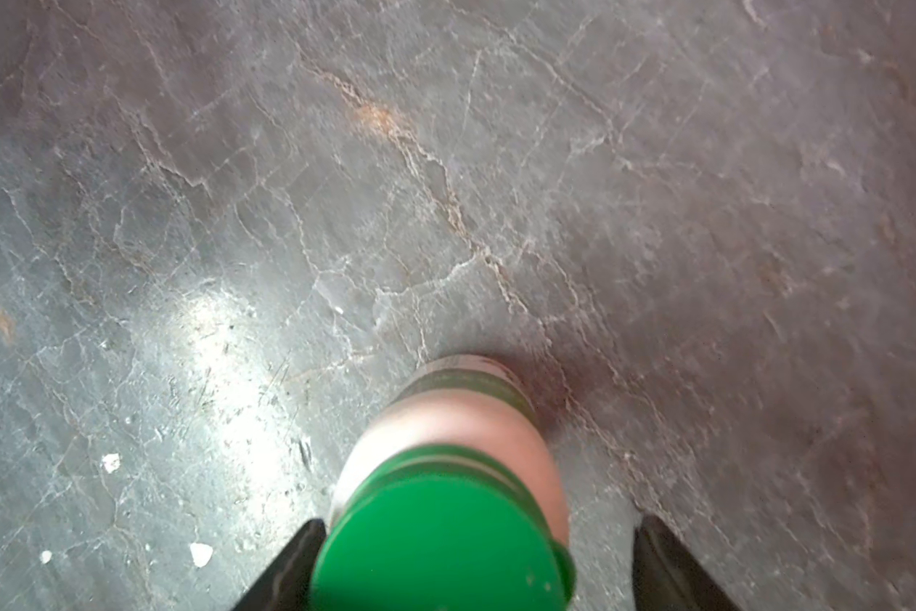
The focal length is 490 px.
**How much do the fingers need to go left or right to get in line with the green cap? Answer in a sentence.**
The sideways correction needed to align the end effector with the green cap is 4 mm left.

